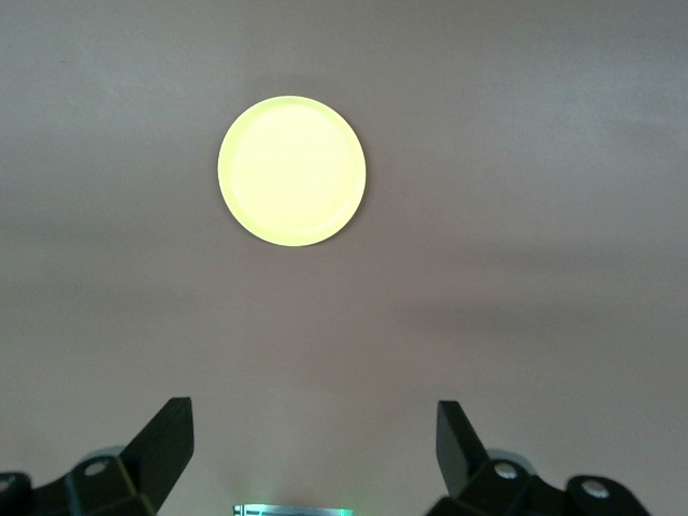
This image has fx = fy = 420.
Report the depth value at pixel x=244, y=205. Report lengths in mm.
542 mm

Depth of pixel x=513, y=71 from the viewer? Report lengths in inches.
19.8 in

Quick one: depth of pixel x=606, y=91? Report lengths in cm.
50.9 cm

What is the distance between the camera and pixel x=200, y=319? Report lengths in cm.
59.0 cm

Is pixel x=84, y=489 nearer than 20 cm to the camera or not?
yes

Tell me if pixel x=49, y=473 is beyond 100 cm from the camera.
no

